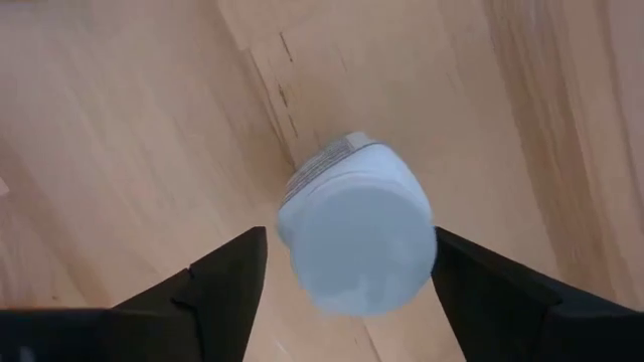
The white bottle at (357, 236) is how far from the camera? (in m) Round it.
Measured from the camera, the white bottle at (357, 236) is 0.09 m away.
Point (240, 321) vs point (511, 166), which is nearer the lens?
Out of point (240, 321) and point (511, 166), closest to the camera is point (240, 321).
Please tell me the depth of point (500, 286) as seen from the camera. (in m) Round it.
In camera coordinates, point (500, 286) has a depth of 0.07 m.
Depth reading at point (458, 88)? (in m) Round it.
In this image, the depth of point (458, 88) is roughly 0.16 m.
